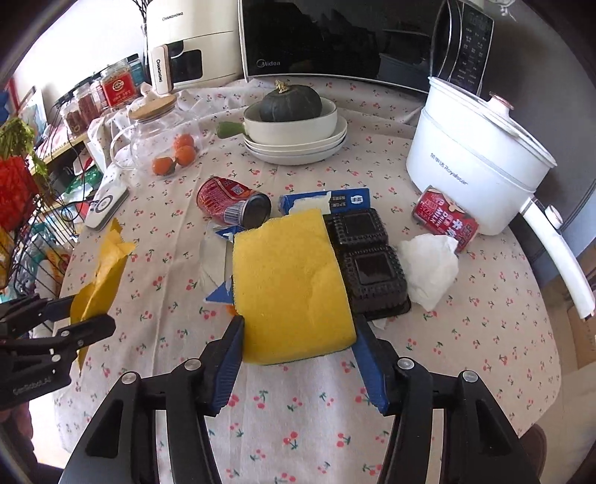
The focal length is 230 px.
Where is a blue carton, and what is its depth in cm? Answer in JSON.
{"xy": [346, 198], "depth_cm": 22.4}
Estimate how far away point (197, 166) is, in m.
0.341
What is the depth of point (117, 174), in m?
0.336
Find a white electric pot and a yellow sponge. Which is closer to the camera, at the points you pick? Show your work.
White electric pot: pixel (468, 150), depth ~ 19.5 cm
Yellow sponge: pixel (290, 298), depth ~ 11.8 cm
Comparison: 11.8 < 19.5
Closer: yellow sponge
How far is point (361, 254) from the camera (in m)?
0.186
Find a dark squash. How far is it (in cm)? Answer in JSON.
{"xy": [288, 103], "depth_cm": 27.4}
